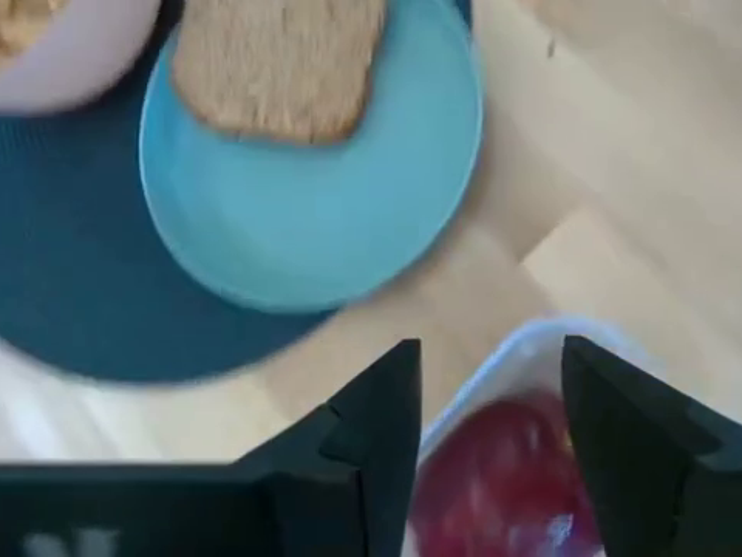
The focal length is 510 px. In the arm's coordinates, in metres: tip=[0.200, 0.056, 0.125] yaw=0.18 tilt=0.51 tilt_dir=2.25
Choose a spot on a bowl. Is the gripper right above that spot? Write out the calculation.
Bowl: at (70, 67)
Spot straight below the gripper: (538, 336)
Offset right in the image ≈ -0.218 m
Offset up in the image ≈ 0.130 m
Image right, in the arm's axes = (cos(yaw), sin(yaw)) = (cos(0.18), sin(0.18)) = (0.984, 0.179)
Image up, in the arm's axes = (-sin(yaw), cos(yaw)) = (-0.179, 0.984)
Move = offset right * image right + offset up * image up = -0.218 * (0.984, 0.179) + 0.130 * (-0.179, 0.984) = (-0.238, 0.089) m
Goal = tip + move = (0.200, 0.056) + (-0.238, 0.089) = (-0.038, 0.145) m
Length of the move = sqrt((-0.238)^2 + 0.089^2) = 0.254 m
Lined up (within 0.02 m)? 0.254 >= 0.02, so no
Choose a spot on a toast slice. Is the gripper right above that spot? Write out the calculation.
Toast slice: at (274, 56)
Spot straight below the gripper: (538, 336)
Offset right in the image ≈ -0.129 m
Offset up in the image ≈ 0.142 m
Image right, in the arm's axes = (cos(yaw), sin(yaw)) = (cos(0.18), sin(0.18)) = (0.984, 0.179)
Image up, in the arm's axes = (-sin(yaw), cos(yaw)) = (-0.179, 0.984)
Move = offset right * image right + offset up * image up = -0.129 * (0.984, 0.179) + 0.142 * (-0.179, 0.984) = (-0.152, 0.117) m
Goal = tip + move = (0.200, 0.056) + (-0.152, 0.117) = (0.048, 0.173) m
Length of the move = sqrt((-0.152)^2 + 0.117^2) = 0.192 m
Lined up (within 0.02 m)? 0.192 >= 0.02, so no
